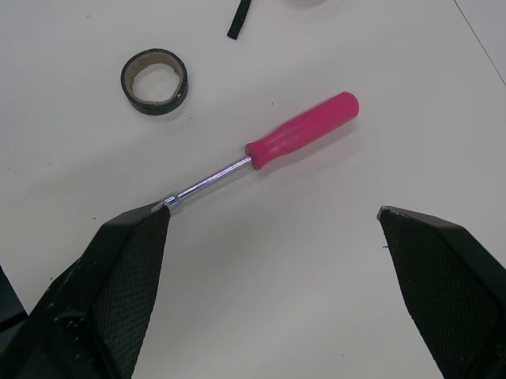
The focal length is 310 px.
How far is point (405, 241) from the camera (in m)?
0.09
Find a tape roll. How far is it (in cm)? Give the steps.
Pixel: (150, 57)
Endpoints: (125, 94), (186, 69)
Apparent span = √((186 - 125)² + (94 - 69)²) = 66 px
True span ≈ 4.2 cm
Depth = focal length · true span / apparent span = 310 · 4.2 / 66 = 19.7 cm
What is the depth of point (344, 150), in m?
0.23
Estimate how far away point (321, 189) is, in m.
0.22
